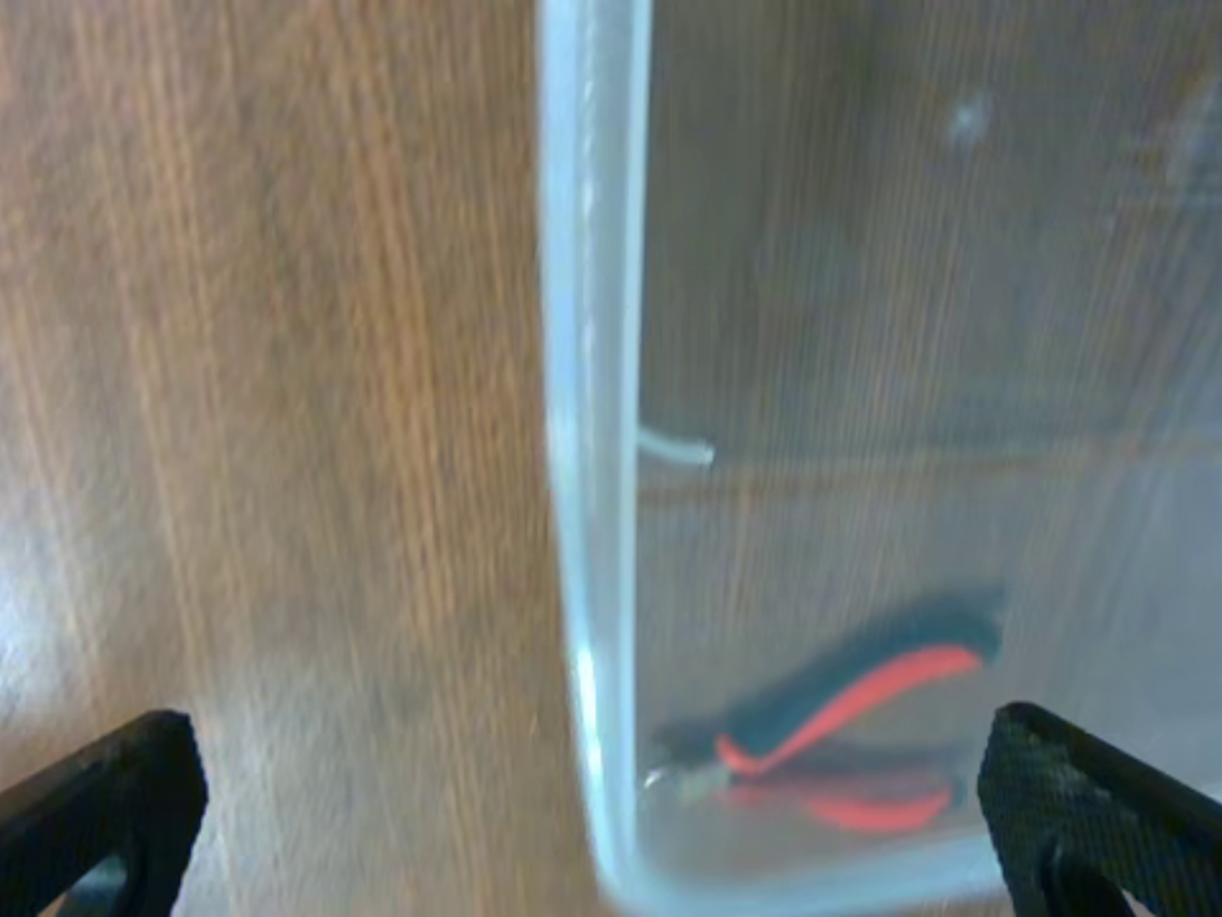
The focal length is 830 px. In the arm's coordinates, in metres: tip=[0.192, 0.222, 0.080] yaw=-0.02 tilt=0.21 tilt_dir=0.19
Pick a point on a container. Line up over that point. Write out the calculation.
Container: at (978, 268)
Spot straight below the gripper: (506, 448)
Gap right in the picture: about 0.106 m
Gap up in the picture: about 0.036 m
Picture right, in the arm's axes = (cos(yaw), sin(yaw)) = (cos(-0.02), sin(-0.02)) = (1.000, -0.020)
Picture up, in the arm's axes = (-sin(yaw), cos(yaw)) = (0.020, 1.000)
Move = gap right * picture right + gap up * picture up = 0.106 * (1.000, -0.020) + 0.036 * (0.020, 1.000) = (0.107, 0.034) m
New position = tip + move = (0.192, 0.222) + (0.107, 0.034) = (0.299, 0.256) m
Length of the move = sqrt(0.107^2 + 0.034^2) = 0.112 m
Lined up already (within 0.02 m)? 0.112 >= 0.02, so no
